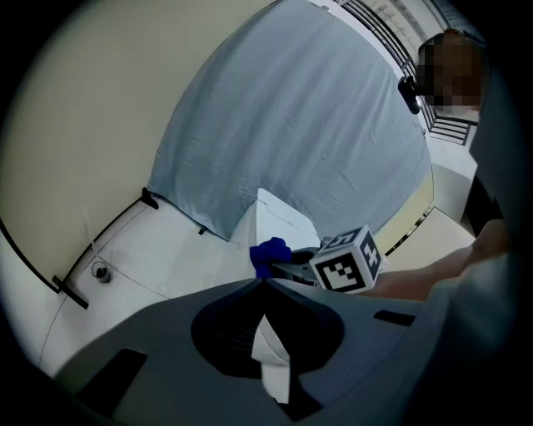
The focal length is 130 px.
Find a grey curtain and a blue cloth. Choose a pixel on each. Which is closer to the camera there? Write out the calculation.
Grey curtain: pixel (291, 125), depth ≈ 60.8 cm
Blue cloth: pixel (268, 254), depth ≈ 26.6 cm
Comparison: 26.6 < 60.8
Closer: blue cloth
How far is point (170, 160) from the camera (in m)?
0.67
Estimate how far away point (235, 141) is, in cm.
64.8
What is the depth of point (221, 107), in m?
0.56
